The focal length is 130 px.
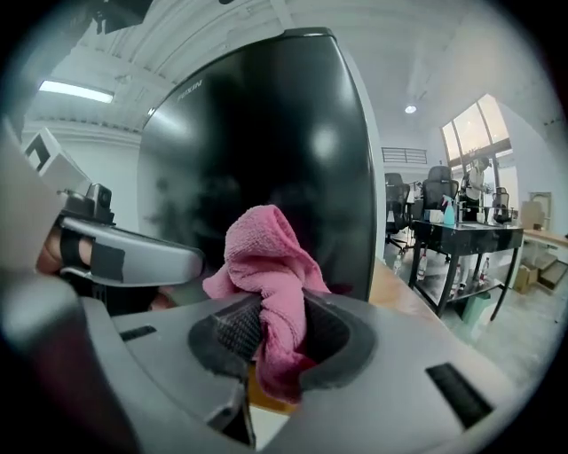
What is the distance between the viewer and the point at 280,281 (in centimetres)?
9.5

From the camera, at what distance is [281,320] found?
7.8 cm

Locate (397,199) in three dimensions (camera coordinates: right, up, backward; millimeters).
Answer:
(1528, 316, -1440)

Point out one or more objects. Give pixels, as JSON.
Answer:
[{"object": "dark desk", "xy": [470, 234]}, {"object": "cloth", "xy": [266, 257]}]

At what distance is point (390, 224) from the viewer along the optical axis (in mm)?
1575

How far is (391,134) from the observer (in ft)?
14.017

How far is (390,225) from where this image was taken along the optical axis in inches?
62.01

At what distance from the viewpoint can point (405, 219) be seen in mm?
1487

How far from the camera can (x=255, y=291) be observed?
0.097 m

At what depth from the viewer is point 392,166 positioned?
490.6 cm
